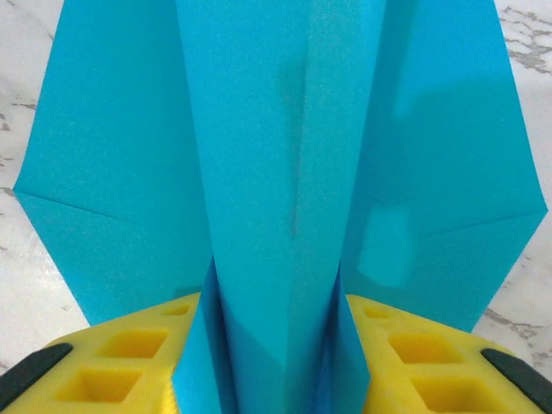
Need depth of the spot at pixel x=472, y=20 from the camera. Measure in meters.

I'd say 0.088 meters.

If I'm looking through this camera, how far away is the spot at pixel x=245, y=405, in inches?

Looks like 3.5 inches.

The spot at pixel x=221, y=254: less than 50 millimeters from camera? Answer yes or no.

No.

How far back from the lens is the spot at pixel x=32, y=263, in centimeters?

The depth is 9.2 centimeters.

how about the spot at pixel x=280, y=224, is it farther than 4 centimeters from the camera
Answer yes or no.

Yes.

